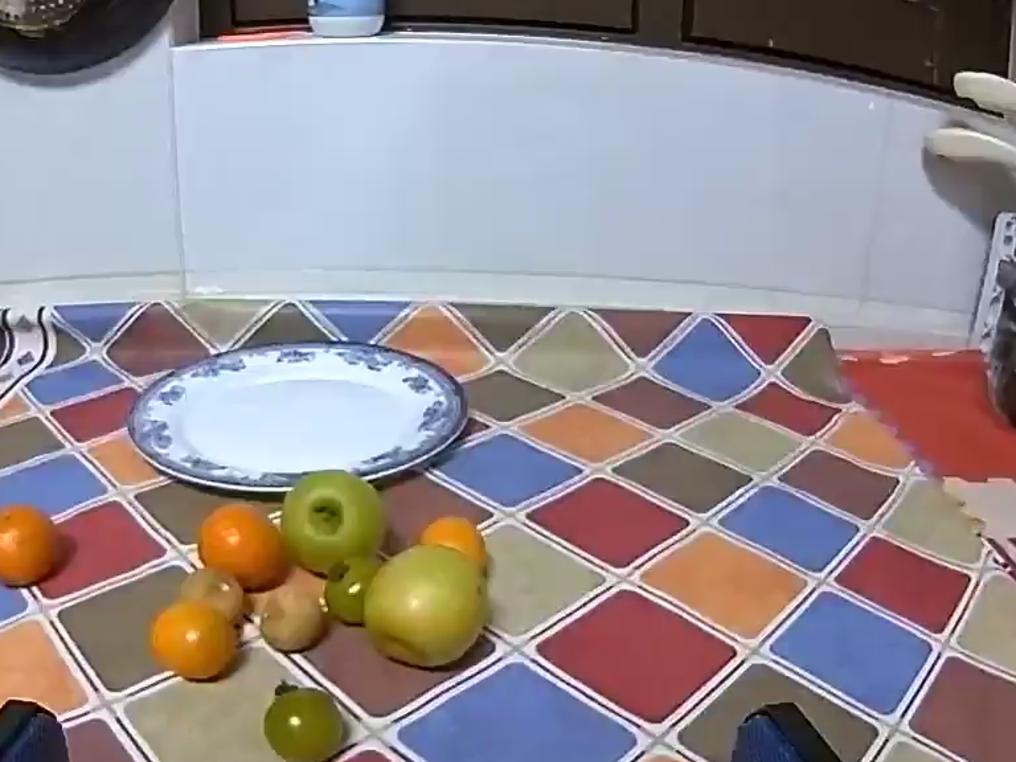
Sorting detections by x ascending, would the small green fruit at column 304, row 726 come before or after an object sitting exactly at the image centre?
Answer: Before.
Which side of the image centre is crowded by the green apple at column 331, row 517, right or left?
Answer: Left.
